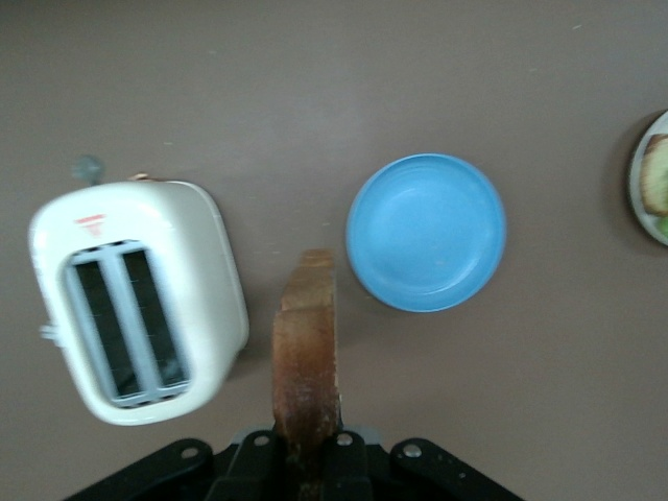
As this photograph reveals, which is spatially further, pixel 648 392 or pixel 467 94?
pixel 648 392

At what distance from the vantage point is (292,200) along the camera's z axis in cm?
51.2

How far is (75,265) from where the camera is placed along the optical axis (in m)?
0.351

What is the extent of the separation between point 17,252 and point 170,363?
0.933 feet

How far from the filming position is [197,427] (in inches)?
21.52

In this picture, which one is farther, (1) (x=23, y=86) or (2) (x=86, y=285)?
(1) (x=23, y=86)

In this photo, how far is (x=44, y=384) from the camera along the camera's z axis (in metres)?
0.521

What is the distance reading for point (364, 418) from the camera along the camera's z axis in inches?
22.06

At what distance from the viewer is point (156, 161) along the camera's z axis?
0.492 metres

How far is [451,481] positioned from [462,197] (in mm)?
459

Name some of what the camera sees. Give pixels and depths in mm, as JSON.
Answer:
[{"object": "slice", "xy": [307, 360], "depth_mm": 122}, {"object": "blue plate", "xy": [426, 231], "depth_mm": 523}, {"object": "toaster", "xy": [209, 261], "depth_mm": 412}]

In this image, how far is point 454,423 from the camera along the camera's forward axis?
1.875 ft

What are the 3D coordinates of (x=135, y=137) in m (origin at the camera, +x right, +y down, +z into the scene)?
(-0.245, -0.143, 0.486)

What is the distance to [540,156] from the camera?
20.76 inches

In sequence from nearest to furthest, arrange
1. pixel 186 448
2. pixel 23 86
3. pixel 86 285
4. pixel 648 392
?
pixel 186 448
pixel 86 285
pixel 23 86
pixel 648 392

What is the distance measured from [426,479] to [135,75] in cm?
53.3

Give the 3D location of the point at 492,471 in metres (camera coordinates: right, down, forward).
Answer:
(0.226, 0.316, 0.587)

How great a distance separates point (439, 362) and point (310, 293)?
0.452 metres
